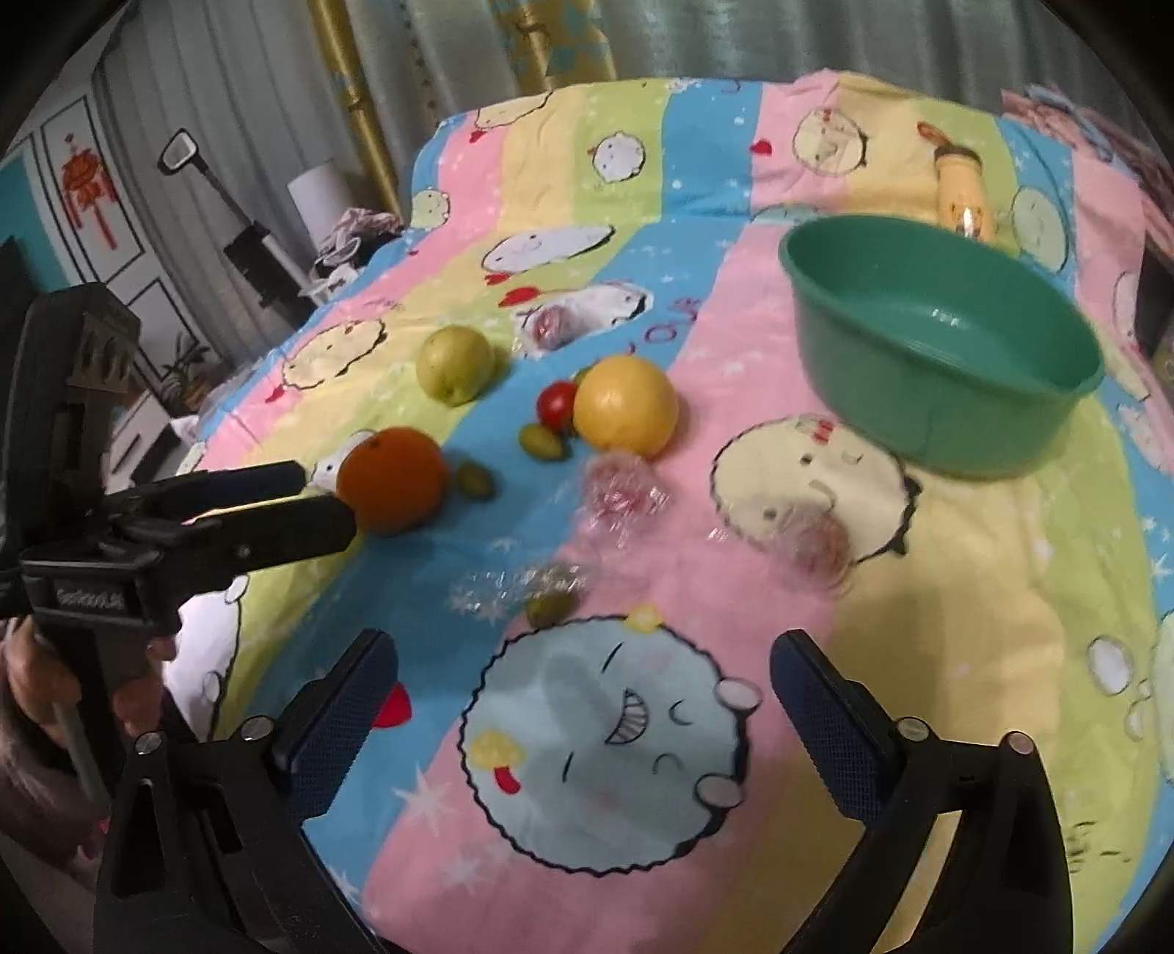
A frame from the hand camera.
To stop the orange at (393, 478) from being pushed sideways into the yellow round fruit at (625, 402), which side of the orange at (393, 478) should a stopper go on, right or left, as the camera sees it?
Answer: Right.
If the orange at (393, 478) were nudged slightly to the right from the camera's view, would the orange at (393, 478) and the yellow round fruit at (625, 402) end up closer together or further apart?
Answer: Closer together.
